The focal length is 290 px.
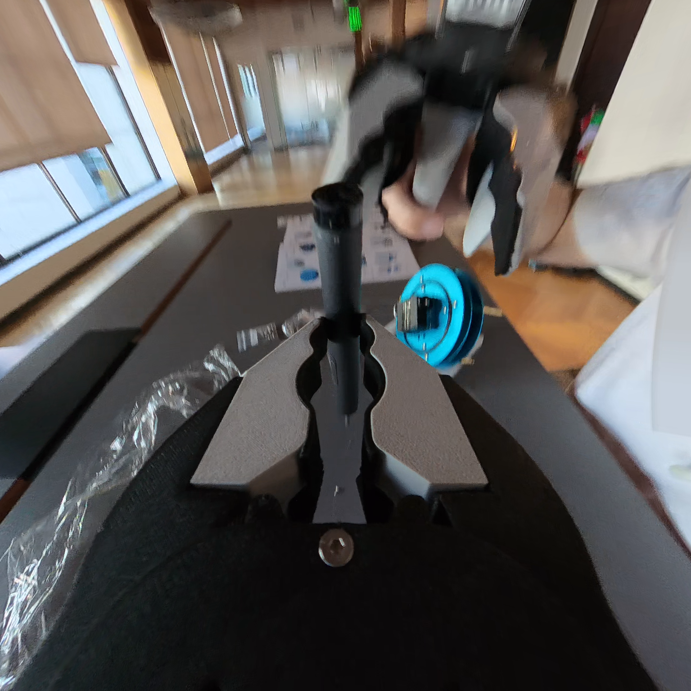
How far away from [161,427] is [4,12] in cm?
544.1

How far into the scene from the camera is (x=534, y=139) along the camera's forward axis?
12.1 cm

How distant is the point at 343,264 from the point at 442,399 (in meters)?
0.058

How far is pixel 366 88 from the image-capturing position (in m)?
0.134

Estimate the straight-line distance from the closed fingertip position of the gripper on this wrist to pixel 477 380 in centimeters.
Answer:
26.5

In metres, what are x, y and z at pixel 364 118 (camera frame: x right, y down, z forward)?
(0.008, -0.097, 0.124)

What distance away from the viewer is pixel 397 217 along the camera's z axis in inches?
8.35

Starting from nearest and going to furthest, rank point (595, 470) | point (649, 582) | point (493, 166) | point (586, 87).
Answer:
point (493, 166), point (649, 582), point (595, 470), point (586, 87)

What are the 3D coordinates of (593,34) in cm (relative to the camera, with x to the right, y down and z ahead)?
(318.4, -399.2, 372.0)

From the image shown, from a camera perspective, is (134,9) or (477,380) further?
(134,9)

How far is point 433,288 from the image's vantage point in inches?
13.32

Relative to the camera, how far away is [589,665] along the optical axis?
38 mm

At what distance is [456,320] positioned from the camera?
0.994 ft

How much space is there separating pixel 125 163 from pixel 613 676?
671.2 cm

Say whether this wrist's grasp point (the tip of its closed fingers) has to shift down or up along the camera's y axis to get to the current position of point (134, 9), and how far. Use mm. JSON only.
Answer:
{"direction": "up", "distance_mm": 5105}

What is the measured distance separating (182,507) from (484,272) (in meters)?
3.188

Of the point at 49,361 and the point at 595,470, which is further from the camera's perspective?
the point at 49,361

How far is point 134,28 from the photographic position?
431.0 centimetres

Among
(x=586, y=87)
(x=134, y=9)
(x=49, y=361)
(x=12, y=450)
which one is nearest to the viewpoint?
(x=12, y=450)

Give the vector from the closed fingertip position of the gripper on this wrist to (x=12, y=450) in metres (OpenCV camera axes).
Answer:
(-0.377, 0.134, 0.176)

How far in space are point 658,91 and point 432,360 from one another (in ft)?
10.461

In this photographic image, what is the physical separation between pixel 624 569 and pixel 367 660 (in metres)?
0.294

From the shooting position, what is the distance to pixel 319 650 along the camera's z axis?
4.0 cm

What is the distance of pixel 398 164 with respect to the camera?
0.172 m

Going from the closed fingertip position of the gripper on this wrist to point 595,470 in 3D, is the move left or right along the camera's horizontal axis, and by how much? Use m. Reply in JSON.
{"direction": "right", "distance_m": 0.230}

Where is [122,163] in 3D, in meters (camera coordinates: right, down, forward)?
(-3.629, -2.967, 4.719)

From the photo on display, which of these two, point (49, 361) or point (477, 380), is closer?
point (477, 380)
